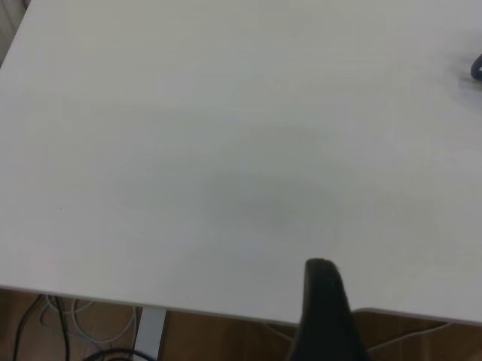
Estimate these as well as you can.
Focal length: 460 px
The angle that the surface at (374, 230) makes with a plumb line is 90 deg.
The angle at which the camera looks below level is 64 deg.
